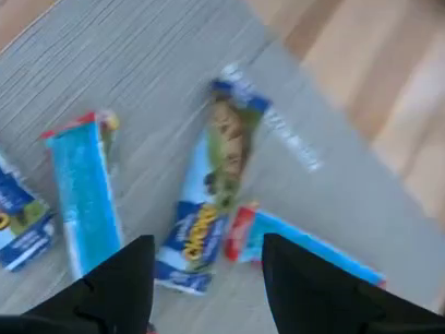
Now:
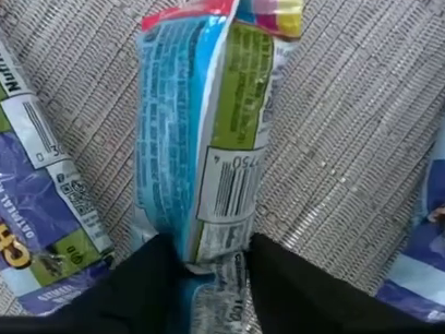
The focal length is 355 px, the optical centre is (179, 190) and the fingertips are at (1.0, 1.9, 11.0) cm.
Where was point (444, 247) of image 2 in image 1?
[177, 240]
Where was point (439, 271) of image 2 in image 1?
[175, 252]
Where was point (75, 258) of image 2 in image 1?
[35, 214]
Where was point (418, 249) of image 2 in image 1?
[167, 241]
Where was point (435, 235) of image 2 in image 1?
[175, 234]
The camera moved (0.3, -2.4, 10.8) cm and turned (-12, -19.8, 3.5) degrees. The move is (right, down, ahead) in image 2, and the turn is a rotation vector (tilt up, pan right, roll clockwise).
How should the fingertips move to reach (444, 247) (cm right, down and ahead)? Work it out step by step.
In image 1: (177, 240)
Lens distortion: small
Corrected for the turn = (177, 240) rotated by (12, 19.8, -3.5) degrees = (305, 161)
Parallax in x = 305 - 444 = -139 px
Pixels from centre = 305 - 179 = 126 px
Depth = (focal length · move right - pixels from centre · move ahead) / parallax = (355 · 0.3 - 126 · 10.8) / (-139) = (106.5 - 1360.8) / (-139) = -1254.3 / (-139) = 9.0 cm
Right of the camera = (x - centre x) · depth / focal length = (444 - 179) · 9.0 / 355 = 6.7 cm
Down from the camera = (y - centre y) · depth / focal length = (247 - 190) · 9.0 / 355 = 1.4 cm
Offset = (right, down, depth) - fingertips = (6.7, 1.4, 9.0) - (1.0, 1.9, 11.0) = (5.7, -0.5, -2.0) cm
Is that point where the fingertips would close? no
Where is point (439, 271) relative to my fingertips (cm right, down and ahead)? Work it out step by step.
In image 1: (175, 252)
Lens distortion: small
Corrected for the turn = (175, 252) rotated by (12, 19.8, -3.5) degrees = (304, 174)
Parallax in x = 304 - 439 = -135 px
Pixels from centre = 304 - 179 = 125 px
Depth = (focal length · move right - pixels from centre · move ahead) / parallax = (355 · 0.3 - 125 · 10.8) / (-135) = (106.5 - 1350) / (-135) = -1243.5 / (-135) = 9.2 cm
Right of the camera = (x - centre x) · depth / focal length = (439 - 179) · 9.2 / 355 = 6.7 cm
Down from the camera = (y - centre y) · depth / focal length = (271 - 190) · 9.2 / 355 = 2.1 cm
Offset = (right, down, depth) - fingertips = (6.7, 2.1, 9.2) - (1.0, 1.9, 11.0) = (5.7, 0.2, -1.8) cm
Is that point where the fingertips would close? no
